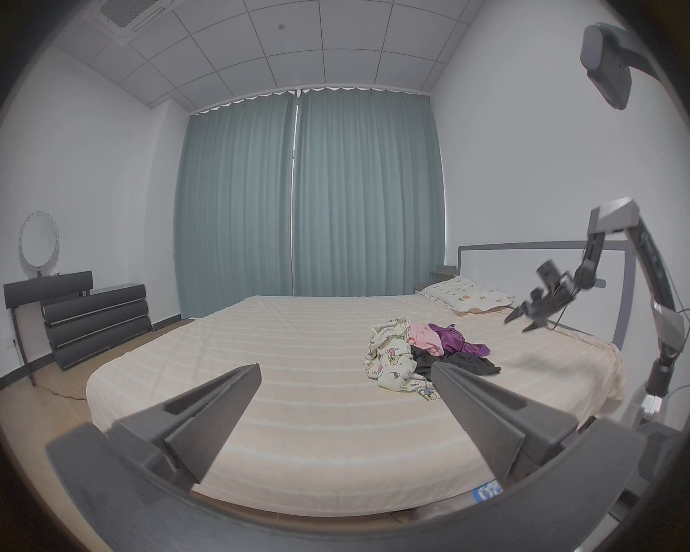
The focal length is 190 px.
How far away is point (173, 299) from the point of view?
1.893m

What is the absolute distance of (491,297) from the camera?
1.037 m

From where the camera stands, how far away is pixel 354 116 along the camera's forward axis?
1.776m

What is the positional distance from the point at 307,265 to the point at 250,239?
0.714 meters

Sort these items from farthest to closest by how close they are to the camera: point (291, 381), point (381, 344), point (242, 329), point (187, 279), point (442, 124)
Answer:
point (187, 279), point (442, 124), point (242, 329), point (381, 344), point (291, 381)

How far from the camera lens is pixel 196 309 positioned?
79.35 inches

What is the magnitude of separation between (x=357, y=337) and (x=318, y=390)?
37.2cm

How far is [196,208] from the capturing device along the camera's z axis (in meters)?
1.857

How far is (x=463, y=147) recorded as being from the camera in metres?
1.386

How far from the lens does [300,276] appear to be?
196.8 centimetres

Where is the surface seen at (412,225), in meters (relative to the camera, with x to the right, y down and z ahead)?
(0.746, -0.550, 1.940)

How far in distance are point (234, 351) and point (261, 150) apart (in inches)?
84.90

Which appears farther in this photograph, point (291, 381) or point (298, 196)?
point (298, 196)

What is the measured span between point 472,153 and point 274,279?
7.647 feet

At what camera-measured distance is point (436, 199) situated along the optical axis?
1900mm

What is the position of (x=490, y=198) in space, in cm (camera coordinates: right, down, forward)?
(116.0, -61.7, 117.5)

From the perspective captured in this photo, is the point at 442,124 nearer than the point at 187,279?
Yes

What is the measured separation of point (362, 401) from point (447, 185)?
2.194m

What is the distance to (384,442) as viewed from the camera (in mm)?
287

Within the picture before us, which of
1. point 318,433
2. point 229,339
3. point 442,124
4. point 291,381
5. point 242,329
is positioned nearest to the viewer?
point 318,433

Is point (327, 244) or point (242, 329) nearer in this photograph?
point (242, 329)

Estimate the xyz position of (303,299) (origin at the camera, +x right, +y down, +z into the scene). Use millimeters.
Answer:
(-347, 199, 1575)

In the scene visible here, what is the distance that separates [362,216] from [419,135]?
126.2cm
